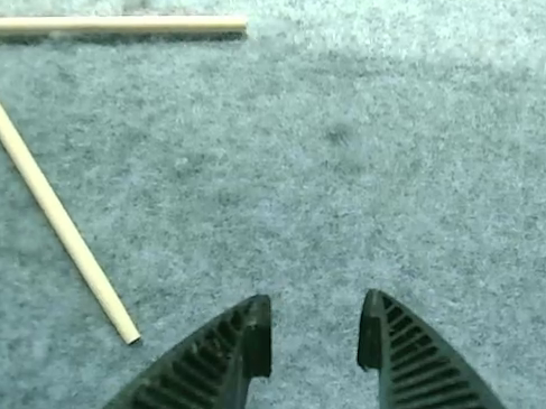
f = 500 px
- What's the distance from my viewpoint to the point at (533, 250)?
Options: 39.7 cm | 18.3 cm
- 18.3 cm
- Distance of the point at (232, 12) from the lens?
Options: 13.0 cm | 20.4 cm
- 20.4 cm
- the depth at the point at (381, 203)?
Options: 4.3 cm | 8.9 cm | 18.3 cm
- 18.3 cm
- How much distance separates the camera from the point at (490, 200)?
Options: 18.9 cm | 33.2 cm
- 18.9 cm
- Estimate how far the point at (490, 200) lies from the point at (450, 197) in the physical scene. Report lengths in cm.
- 1.6 cm
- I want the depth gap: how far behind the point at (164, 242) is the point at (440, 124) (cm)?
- 2.8 cm
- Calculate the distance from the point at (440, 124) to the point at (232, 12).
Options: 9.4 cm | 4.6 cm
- 9.4 cm
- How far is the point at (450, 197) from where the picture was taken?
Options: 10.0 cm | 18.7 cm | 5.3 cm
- 18.7 cm
